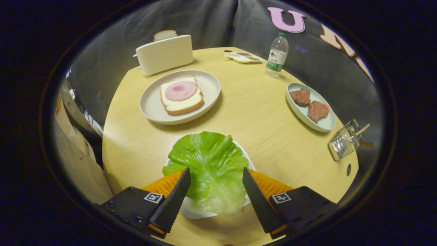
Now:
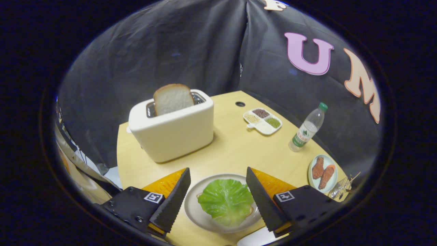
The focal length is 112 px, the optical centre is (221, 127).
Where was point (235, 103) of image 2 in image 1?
[224, 50]
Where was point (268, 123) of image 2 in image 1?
[247, 58]
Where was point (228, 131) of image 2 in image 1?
[208, 61]
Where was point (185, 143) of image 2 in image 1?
[168, 59]
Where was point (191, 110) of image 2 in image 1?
[173, 37]
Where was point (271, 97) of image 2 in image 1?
[261, 49]
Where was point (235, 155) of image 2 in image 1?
[206, 71]
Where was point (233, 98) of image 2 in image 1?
[224, 49]
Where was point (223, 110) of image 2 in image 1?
[211, 53]
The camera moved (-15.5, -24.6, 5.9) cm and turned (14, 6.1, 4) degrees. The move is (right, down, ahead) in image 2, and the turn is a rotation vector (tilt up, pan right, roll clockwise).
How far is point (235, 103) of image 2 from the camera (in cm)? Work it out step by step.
In image 1: (224, 50)
Lens distortion: too large to triangulate
Estimated depth ≈ 60.4 cm
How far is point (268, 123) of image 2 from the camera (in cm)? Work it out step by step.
In image 1: (247, 58)
Lens distortion: too large to triangulate
Estimated depth ≈ 46.2 cm
